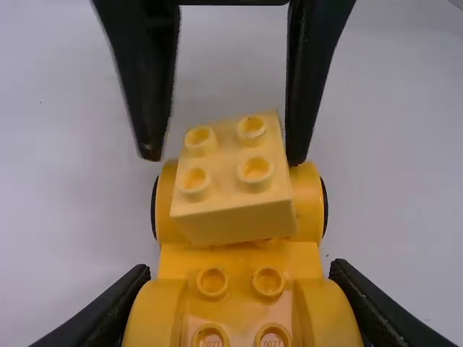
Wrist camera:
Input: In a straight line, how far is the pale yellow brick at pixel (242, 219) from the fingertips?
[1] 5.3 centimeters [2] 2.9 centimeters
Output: 2
